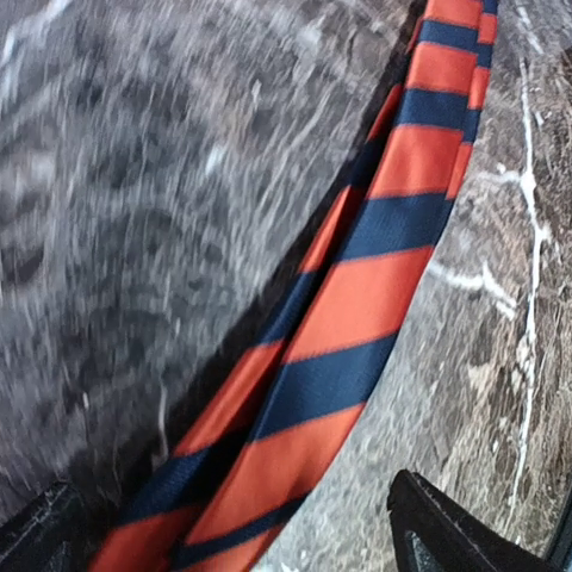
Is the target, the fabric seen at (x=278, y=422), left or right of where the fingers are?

Right, judging by the image.

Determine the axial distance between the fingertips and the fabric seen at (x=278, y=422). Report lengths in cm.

2.4 centimeters or so.

